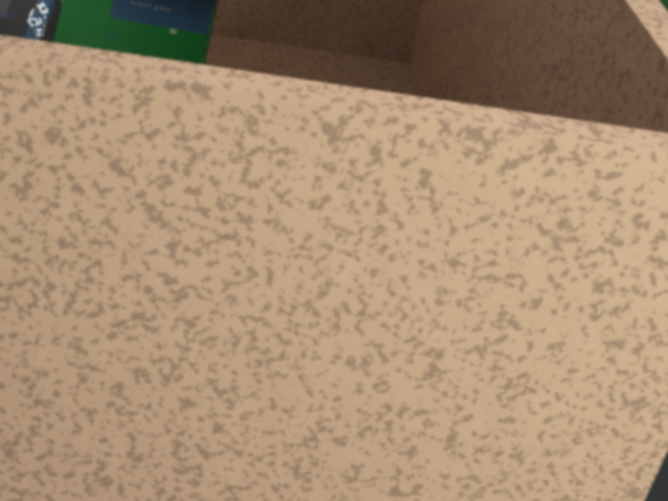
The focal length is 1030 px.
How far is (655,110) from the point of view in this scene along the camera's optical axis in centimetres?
31.9

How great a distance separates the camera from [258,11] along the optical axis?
84.4cm

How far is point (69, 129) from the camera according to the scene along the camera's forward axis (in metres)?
0.253

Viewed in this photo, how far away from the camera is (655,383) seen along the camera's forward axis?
0.295 meters

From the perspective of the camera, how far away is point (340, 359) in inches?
11.48

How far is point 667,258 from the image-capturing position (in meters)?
0.273

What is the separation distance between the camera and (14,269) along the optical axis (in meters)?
0.276

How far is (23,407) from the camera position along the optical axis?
303 mm

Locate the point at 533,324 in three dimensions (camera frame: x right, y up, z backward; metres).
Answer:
(0.053, -0.019, -0.284)

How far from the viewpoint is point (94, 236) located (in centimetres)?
27.0
